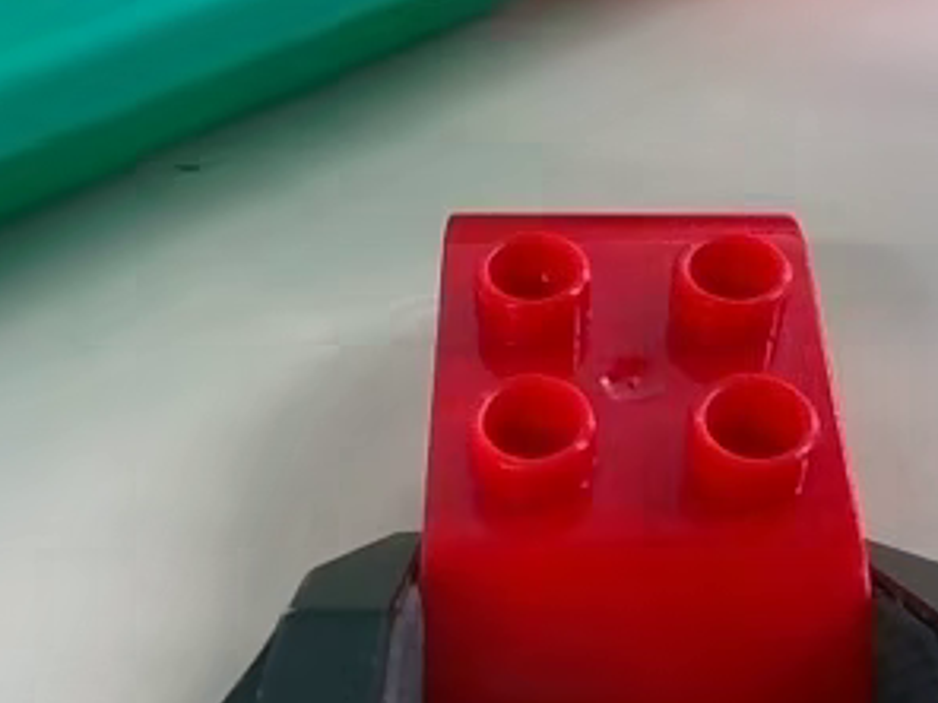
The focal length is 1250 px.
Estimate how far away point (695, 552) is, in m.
0.087
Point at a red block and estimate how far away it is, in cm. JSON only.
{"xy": [644, 552], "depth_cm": 8.7}
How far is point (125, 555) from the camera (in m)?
0.114
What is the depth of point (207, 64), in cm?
13.3
